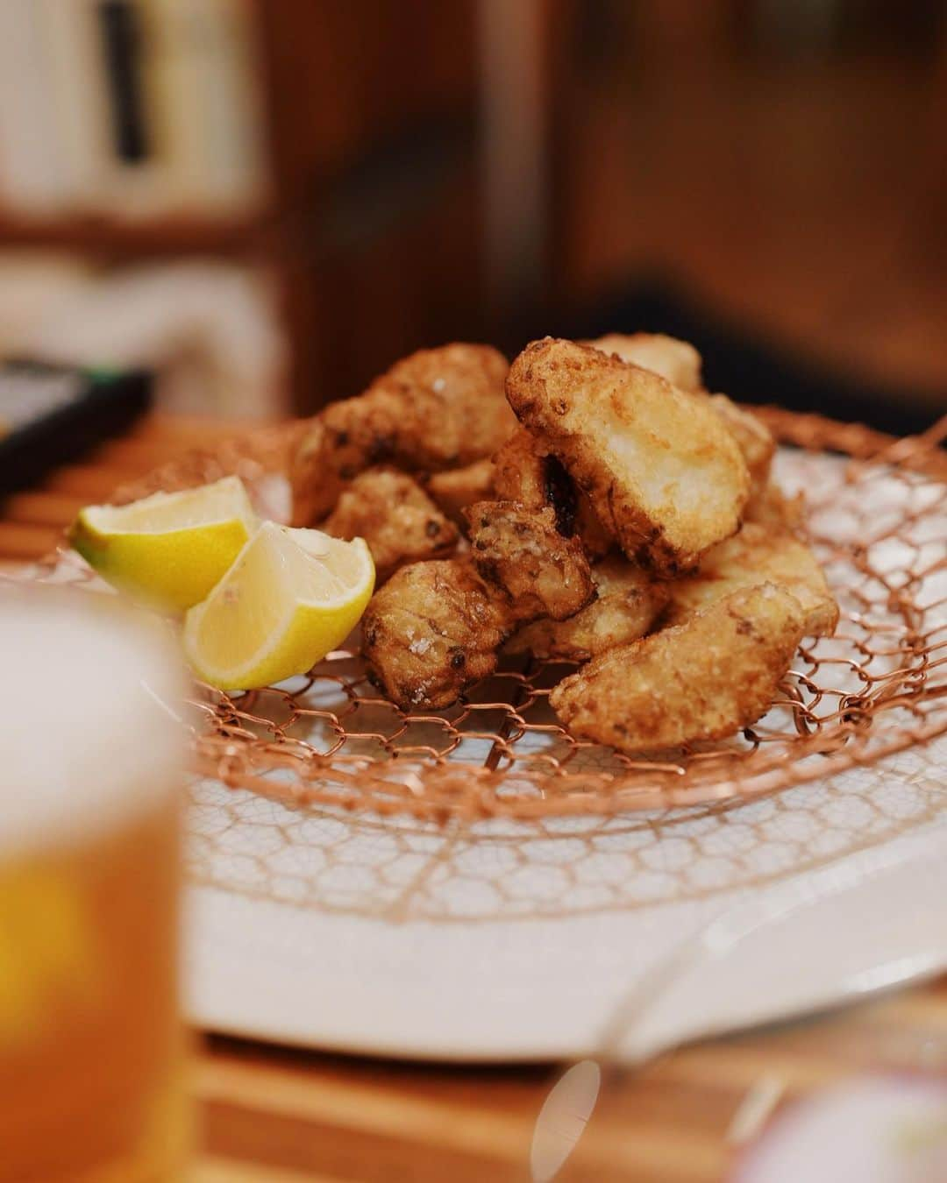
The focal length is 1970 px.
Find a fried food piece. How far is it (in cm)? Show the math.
Pixel: (687, 676)
Edge pixels: (568, 727), (802, 624)
Apparent size = √((802 - 568)² + (727 - 624)²) = 256 px
Real size ≈ 5.6 cm
Depth = focal length · real size / apparent size = 1970 · 5.6 / 256 = 43.1 cm
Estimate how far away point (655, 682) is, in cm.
42.7
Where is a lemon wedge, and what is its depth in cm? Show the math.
Pixel: (278, 607)
Edge pixels: (195, 669), (366, 546)
Apparent size = √((366 - 195)² + (669 - 546)²) = 211 px
Real size ≈ 4.9 cm
Depth = focal length · real size / apparent size = 1970 · 4.9 / 211 = 45.7 cm
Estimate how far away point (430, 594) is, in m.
0.457
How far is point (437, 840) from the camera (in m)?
0.415
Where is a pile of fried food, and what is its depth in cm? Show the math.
Pixel: (571, 533)
Edge pixels: (301, 438), (831, 632)
Apparent size = √((831 - 301)² + (632 - 438)²) = 564 px
Real size ≈ 13.2 cm
Depth = focal length · real size / apparent size = 1970 · 13.2 / 564 = 46.1 cm
